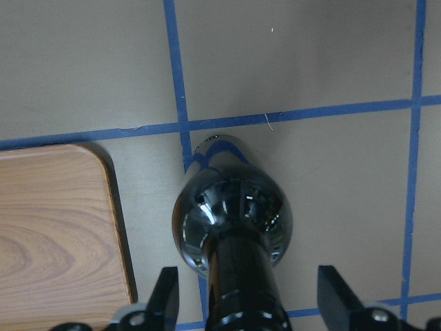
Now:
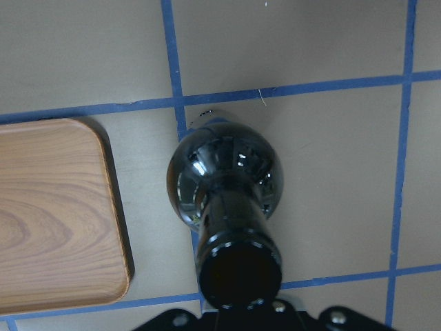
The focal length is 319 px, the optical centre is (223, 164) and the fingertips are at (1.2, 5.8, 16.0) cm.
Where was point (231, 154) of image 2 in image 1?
[238, 199]
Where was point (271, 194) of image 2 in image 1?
[281, 235]
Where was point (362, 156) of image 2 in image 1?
[371, 180]
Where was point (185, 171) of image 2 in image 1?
[191, 212]
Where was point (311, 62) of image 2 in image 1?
[318, 87]
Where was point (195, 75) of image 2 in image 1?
[201, 100]
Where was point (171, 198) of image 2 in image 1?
[175, 240]
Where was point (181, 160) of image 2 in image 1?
[188, 200]
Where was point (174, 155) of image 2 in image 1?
[181, 195]
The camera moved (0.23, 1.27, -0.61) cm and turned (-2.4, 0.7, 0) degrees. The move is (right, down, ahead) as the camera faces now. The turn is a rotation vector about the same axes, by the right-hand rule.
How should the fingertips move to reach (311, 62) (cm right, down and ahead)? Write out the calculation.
In image 1: (318, 87)
Lens distortion: small
Without the rotation = (318, 87) rotated by (2.4, -0.7, 0) degrees = (315, 73)
Parallax in y = 73 - 62 = 11 px
Pixels from centre = 73 - 164 = -91 px
Depth = (focal length · move down - pixels from centre · move ahead) / parallax = (319 · 1.27 - (-91) · (-0.61)) / 11 = (405.13 - 55.51) / 11 = 349.62 / 11 = 31.8 cm
Right of the camera = (x - centre x) · depth / focal length = (311 - 223) · 31.8 / 319 = 8.8 cm
Down from the camera = (y - centre y) · depth / focal length = (62 - 164) · 31.8 / 319 = -10.2 cm
From the fingertips = (right, down, depth) - fingertips = (8.8, -10.2, 31.8) - (1.2, 5.8, 16.0) = (7.6, -16.0, 15.8) cm
Between the fingers? no
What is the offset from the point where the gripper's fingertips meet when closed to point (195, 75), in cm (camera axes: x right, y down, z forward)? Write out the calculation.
In image 1: (201, 100)
Lens distortion: small
Without the rotation = (201, 100) rotated by (2.4, -0.7, 0) degrees = (197, 86)
Parallax in y = 86 - 75 = 11 px
Pixels from centre = 86 - 164 = -78 px
Depth = (focal length · move down - pixels from centre · move ahead) / parallax = (319 · 1.27 - (-78) · (-0.61)) / 11 = (405.13 - 47.58) / 11 = 357.55 / 11 = 32.5 cm
Right of the camera = (x - centre x) · depth / focal length = (195 - 223) · 32.5 / 319 = -2.9 cm
Down from the camera = (y - centre y) · depth / focal length = (75 - 164) · 32.5 / 319 = -9.1 cm
From the fingertips = (right, down, depth) - fingertips = (-2.9, -9.1, 32.5) - (1.2, 5.8, 16.0) = (-4.1, -14.9, 16.5) cm
Between the fingers? no
